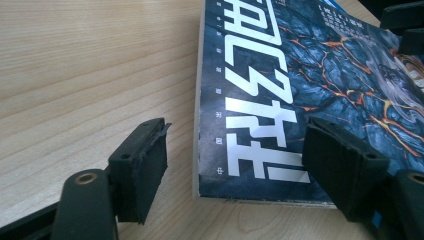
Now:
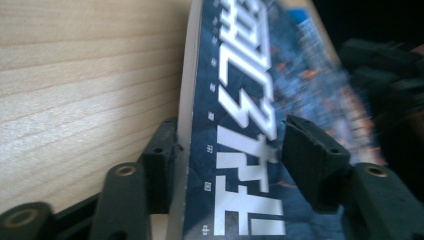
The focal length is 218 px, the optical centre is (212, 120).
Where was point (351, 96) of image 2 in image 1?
[401, 58]
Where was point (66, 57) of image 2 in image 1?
[83, 87]
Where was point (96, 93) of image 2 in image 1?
[109, 110]
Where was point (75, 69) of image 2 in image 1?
[91, 94]
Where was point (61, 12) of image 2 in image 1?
[78, 55]
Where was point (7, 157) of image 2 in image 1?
[44, 167]
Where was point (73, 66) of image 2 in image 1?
[89, 93]
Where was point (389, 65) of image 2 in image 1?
out of view
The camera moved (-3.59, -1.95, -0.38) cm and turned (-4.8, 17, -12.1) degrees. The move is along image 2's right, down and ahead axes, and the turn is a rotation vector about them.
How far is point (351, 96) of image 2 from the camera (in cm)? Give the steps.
In image 1: (401, 58)
Lens distortion: small
Without the rotation = (401, 58) rotated by (4.8, -17, 12.1) degrees = (320, 80)
Parallax in x = 320 - 351 = -31 px
Pixels from centre = 320 - 212 = 108 px
Depth = (focal length × move right - pixels from centre × move ahead) / parallax = (218 × (-3.59) - 108 × (-0.38)) / (-31) = (-782.62 - (-41.04)) / (-31) = -741.58 / (-31) = 23.9 cm
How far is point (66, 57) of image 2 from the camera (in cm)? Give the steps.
In image 1: (83, 87)
Lens distortion: small
Without the rotation = (83, 87) rotated by (4.8, -17, 12.1) degrees = (-15, 14)
Parallax in x = -15 - 66 = -81 px
Pixels from centre = -15 - 212 = -227 px
Depth = (focal length × move right - pixels from centre × move ahead) / parallax = (218 × (-3.59) - (-227) × (-0.38)) / (-81) = (-782.62 - 86.26) / (-81) = -868.88 / (-81) = 10.7 cm
